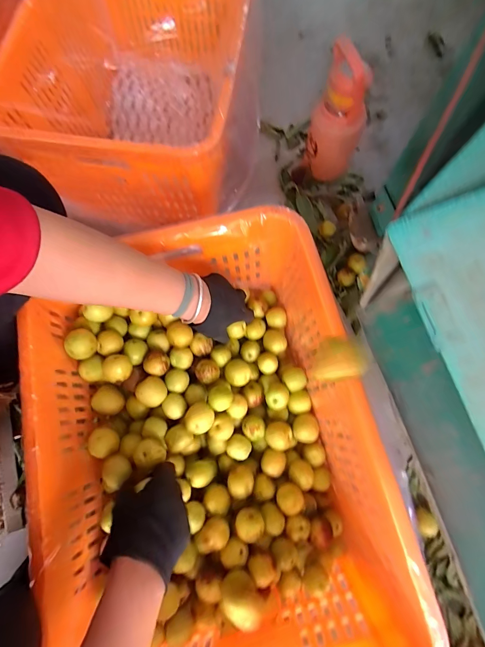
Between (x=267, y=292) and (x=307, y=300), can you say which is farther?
(x=267, y=292)

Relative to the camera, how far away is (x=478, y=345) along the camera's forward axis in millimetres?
179

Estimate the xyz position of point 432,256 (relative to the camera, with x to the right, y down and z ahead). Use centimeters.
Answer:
(11.8, -4.2, 19.7)

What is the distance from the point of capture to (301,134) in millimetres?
763

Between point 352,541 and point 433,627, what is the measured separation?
0.145m

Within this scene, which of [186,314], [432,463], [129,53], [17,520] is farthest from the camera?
[129,53]

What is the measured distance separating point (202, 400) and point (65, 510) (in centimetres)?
20.4

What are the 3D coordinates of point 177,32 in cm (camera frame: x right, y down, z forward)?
(-14.5, -64.4, 70.2)

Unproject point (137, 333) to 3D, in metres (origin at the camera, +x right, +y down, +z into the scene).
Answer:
(-0.163, 0.016, 0.491)

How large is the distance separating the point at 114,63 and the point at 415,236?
805 millimetres

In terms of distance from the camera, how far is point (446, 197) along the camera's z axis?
0.637 feet

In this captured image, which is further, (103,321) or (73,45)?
(73,45)

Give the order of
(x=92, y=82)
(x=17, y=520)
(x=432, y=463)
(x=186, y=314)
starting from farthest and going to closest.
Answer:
(x=92, y=82), (x=17, y=520), (x=186, y=314), (x=432, y=463)

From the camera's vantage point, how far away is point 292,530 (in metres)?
0.436

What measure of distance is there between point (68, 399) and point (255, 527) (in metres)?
0.296

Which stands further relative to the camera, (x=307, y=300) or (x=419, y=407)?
(x=307, y=300)

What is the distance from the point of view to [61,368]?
0.420 metres

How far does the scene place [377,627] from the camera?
35.2 cm

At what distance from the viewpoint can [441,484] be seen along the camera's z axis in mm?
238

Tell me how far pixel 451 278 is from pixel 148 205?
0.560 m

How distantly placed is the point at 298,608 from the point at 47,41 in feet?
3.142

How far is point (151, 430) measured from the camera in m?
0.441
